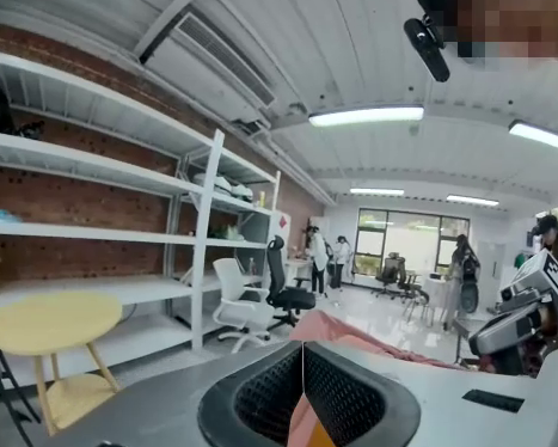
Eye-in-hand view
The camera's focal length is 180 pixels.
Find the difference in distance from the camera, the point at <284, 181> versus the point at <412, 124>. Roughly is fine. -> 1.8 m
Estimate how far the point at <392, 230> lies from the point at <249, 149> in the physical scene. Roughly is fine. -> 4.5 m
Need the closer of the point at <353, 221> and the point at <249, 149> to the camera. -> the point at <249, 149>
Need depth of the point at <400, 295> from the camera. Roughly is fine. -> 3.9 m
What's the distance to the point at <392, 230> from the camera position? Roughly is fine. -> 4.8 m
